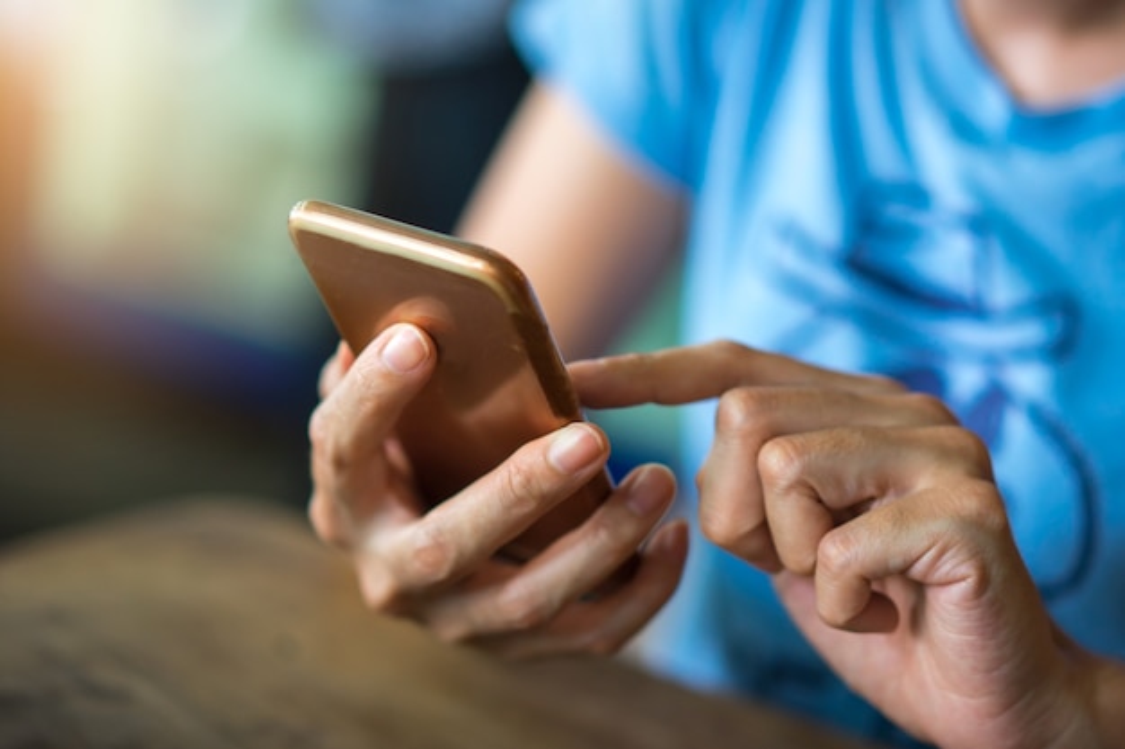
**Question:** distance camera the spot at pixel <1097, 457>
Report lengths in millimetres.
**Answer:** approx. 628mm

**Question:** distance camera the smartphone
Report lengths in millimetres.
**Answer:** approx. 470mm

**Question:** distance camera the spot at pixel <540, 414>
Report lengths in millimetres.
**Answer:** approx. 482mm

**Question:** distance camera the spot at pixel <329, 606>
Report lengths in millimetres.
**Answer:** approx. 651mm

